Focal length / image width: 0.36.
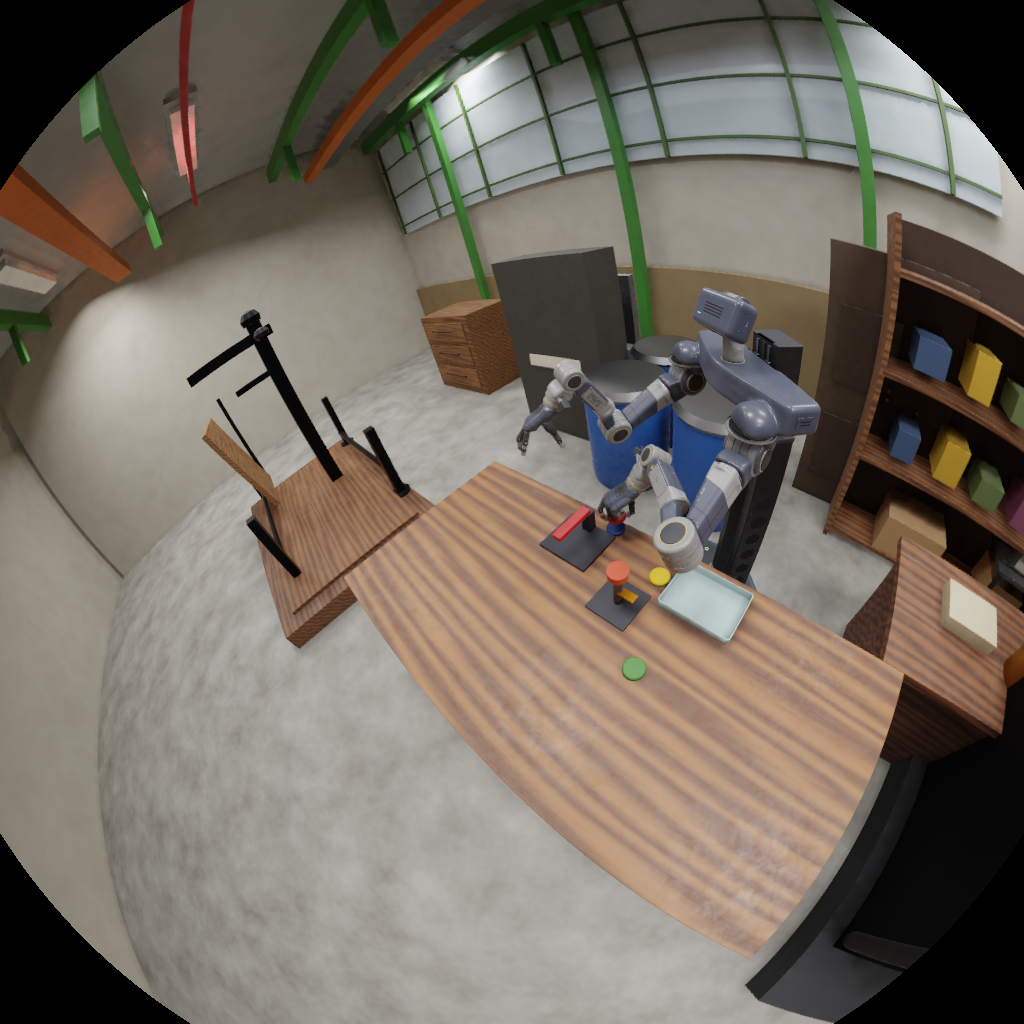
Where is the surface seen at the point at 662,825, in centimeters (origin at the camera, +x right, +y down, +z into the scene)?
(30.6, 63.8, 50.2)

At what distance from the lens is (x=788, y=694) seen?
605 mm

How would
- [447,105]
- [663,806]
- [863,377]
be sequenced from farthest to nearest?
[447,105] → [863,377] → [663,806]

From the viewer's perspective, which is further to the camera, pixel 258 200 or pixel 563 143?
pixel 258 200

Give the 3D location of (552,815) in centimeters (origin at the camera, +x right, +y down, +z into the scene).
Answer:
(8.5, 63.9, 57.8)

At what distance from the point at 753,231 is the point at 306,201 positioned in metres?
5.930

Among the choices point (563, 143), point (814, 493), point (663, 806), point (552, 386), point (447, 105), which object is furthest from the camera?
point (447, 105)

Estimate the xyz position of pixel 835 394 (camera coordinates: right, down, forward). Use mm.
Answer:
(1795, -652, 1381)

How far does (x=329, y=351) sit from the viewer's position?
501.8 centimetres

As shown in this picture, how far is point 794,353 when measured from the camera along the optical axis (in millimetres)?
667

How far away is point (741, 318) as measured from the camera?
0.614m

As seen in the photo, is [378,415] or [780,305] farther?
[378,415]

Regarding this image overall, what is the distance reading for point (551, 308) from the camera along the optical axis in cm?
219.2

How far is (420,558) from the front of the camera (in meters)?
1.226

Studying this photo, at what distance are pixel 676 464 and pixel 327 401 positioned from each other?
3267 mm

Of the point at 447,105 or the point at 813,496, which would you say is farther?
the point at 447,105

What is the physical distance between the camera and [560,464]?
8.817 ft

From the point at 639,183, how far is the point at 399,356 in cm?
490.2

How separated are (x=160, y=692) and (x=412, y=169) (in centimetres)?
696.7

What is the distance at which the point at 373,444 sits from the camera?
234.1 cm

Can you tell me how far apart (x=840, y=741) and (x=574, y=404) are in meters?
2.595

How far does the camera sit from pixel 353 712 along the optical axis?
160.7 centimetres

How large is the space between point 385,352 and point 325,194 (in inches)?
122.05
